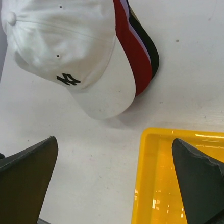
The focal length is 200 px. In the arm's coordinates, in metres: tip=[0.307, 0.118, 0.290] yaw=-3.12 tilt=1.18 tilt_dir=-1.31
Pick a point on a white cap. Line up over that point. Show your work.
White cap: pixel (61, 52)
Going straight down, the gripper lands at: (192, 157)
Error right in the image: about -0.121 m
Error up in the image: about 0.141 m
Image right, in the arm's axes = (cos(yaw), sin(yaw)) = (cos(-3.12), sin(-3.12)) = (-1.000, -0.022)
Image up, in the arm's axes = (-sin(yaw), cos(yaw)) = (0.022, -1.000)
Move = error right * image right + error up * image up = -0.121 * (-1.000, -0.022) + 0.141 * (0.022, -1.000) = (0.124, -0.138) m
Goal = tip + move = (0.307, 0.118) + (0.124, -0.138) = (0.431, -0.020) m
Distance to move = sqrt(0.124^2 + (-0.138)^2) = 0.186 m
Lined up already (within 0.02 m)? 0.186 >= 0.02, so no
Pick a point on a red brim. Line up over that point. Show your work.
Red brim: pixel (132, 52)
Going straight down, the gripper lands at: (192, 157)
Error right in the image: about -0.070 m
Error up in the image: about 0.187 m
Image right, in the arm's axes = (cos(yaw), sin(yaw)) = (cos(-3.12), sin(-3.12)) = (-1.000, -0.022)
Image up, in the arm's axes = (-sin(yaw), cos(yaw)) = (0.022, -1.000)
Move = error right * image right + error up * image up = -0.070 * (-1.000, -0.022) + 0.187 * (0.022, -1.000) = (0.074, -0.185) m
Goal = tip + move = (0.307, 0.118) + (0.074, -0.185) = (0.381, -0.067) m
Distance to move = sqrt(0.074^2 + (-0.185)^2) = 0.199 m
Lined up already (within 0.02 m)? 0.199 >= 0.02, so no
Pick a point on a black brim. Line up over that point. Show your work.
Black brim: pixel (152, 52)
Going straight down, the gripper lands at: (192, 157)
Error right in the image: about -0.051 m
Error up in the image: about 0.210 m
Image right, in the arm's axes = (cos(yaw), sin(yaw)) = (cos(-3.12), sin(-3.12)) = (-1.000, -0.022)
Image up, in the arm's axes = (-sin(yaw), cos(yaw)) = (0.022, -1.000)
Move = error right * image right + error up * image up = -0.051 * (-1.000, -0.022) + 0.210 * (0.022, -1.000) = (0.056, -0.209) m
Goal = tip + move = (0.307, 0.118) + (0.056, -0.209) = (0.363, -0.091) m
Distance to move = sqrt(0.056^2 + (-0.209)^2) = 0.216 m
Lined up already (within 0.02 m)? 0.216 >= 0.02, so no
